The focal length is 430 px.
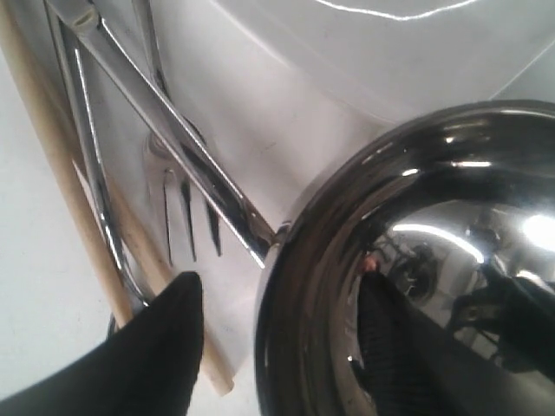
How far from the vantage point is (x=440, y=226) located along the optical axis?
0.125 metres

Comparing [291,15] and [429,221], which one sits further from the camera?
[291,15]

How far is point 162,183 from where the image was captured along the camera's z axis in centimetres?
15.3

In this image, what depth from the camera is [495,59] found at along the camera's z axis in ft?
0.528

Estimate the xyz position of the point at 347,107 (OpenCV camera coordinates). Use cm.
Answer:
(2.6, -3.0, 15.8)

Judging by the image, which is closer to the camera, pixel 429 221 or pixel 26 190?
pixel 429 221

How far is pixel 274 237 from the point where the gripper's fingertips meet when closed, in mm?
39

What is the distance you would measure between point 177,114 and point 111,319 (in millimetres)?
77

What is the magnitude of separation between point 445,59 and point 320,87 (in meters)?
0.048

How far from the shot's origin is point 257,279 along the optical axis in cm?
16.0

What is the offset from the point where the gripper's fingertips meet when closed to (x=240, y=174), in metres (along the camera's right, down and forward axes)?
(-0.015, -0.037, 0.036)

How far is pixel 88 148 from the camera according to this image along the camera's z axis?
147 millimetres

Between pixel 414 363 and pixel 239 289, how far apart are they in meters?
0.090

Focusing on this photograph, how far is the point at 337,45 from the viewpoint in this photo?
15.5 centimetres

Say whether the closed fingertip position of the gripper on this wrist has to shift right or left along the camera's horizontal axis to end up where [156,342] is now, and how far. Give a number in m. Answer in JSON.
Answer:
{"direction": "left", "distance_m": 0.024}

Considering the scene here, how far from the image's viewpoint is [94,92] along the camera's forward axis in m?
0.148

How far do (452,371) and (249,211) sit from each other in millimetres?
96

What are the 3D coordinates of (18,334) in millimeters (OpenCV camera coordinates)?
(-91, 52, 153)

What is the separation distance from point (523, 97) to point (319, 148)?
8.1 centimetres

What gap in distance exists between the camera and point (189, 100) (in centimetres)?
15.2

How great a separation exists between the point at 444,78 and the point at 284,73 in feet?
0.196

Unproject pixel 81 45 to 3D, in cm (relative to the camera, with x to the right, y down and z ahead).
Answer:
(-6.5, -4.8, 14.5)

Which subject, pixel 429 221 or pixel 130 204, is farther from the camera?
pixel 130 204

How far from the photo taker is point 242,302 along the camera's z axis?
0.160 meters

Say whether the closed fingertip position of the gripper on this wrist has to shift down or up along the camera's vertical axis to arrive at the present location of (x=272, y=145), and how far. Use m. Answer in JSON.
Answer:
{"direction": "up", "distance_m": 0.048}
